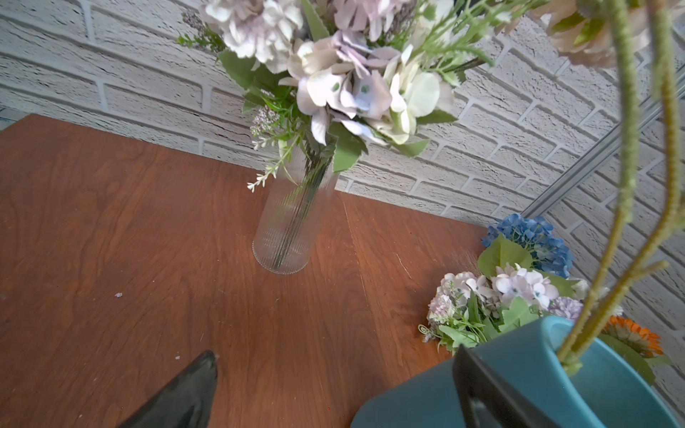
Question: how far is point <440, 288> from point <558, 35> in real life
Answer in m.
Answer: 0.326 meters

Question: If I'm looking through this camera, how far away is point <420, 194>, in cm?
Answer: 62.2 centimeters

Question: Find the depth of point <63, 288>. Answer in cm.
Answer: 23.7 centimeters

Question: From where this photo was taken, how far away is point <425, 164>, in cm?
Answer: 56.9 centimeters

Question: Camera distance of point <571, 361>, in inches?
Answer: 4.3 inches

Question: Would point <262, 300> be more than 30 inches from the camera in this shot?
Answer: no

